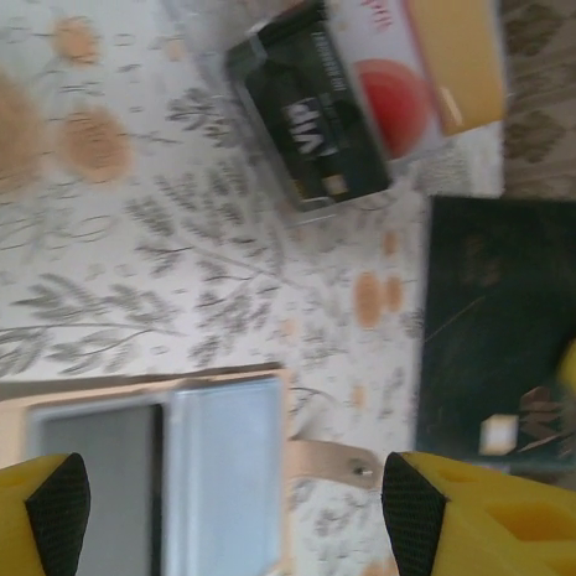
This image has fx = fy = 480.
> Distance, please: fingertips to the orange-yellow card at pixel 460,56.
209 mm
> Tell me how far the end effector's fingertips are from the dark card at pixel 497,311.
103 mm
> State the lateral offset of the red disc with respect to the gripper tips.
73 mm to the right
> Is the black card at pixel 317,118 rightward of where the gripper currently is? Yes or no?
Yes
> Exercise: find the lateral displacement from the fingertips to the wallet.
9 mm to the left
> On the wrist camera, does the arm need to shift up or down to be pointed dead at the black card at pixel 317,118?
Up
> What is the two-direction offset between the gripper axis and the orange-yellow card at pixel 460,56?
100 mm to the right; 76 mm up
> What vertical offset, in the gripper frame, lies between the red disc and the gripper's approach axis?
63 mm up
